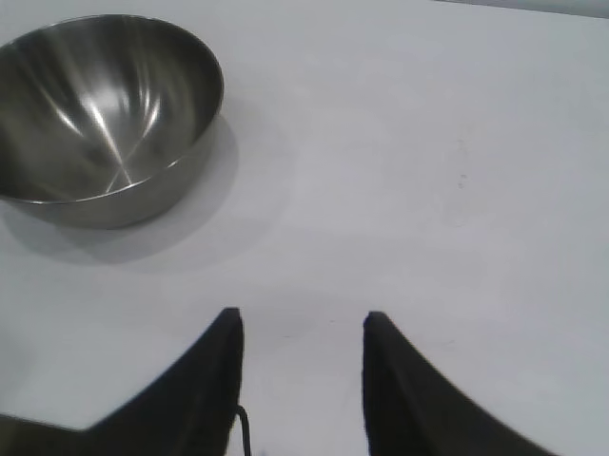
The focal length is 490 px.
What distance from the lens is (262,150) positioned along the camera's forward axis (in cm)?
35.0

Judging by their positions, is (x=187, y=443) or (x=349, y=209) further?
(x=349, y=209)

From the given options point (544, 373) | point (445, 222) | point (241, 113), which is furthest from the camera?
point (241, 113)

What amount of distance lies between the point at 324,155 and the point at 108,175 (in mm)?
149

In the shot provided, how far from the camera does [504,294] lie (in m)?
0.29

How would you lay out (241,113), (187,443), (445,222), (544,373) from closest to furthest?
(187,443)
(544,373)
(445,222)
(241,113)

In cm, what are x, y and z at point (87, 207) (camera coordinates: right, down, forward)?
(-11.4, -0.5, 25.4)

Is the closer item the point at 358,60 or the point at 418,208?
the point at 418,208

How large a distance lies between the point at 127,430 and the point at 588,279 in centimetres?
29.4

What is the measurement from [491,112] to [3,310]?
352mm

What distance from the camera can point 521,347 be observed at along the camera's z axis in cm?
26.8

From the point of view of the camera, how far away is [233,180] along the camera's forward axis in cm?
33.4

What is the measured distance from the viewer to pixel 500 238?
1.011 feet

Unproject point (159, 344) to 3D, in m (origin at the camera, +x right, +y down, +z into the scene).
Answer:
(-0.081, 0.069, 0.267)

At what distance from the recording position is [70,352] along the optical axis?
0.26m

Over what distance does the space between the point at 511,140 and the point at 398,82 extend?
0.10m

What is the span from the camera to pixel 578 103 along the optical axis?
1.251 feet

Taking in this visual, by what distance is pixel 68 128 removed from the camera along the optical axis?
33.9 centimetres

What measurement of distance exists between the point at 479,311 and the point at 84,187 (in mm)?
260

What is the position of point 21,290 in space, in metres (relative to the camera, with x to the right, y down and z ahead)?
(-0.166, 0.042, 0.285)

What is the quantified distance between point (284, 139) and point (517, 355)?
207 mm

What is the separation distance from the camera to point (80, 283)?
0.29m

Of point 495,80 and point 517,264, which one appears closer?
point 517,264
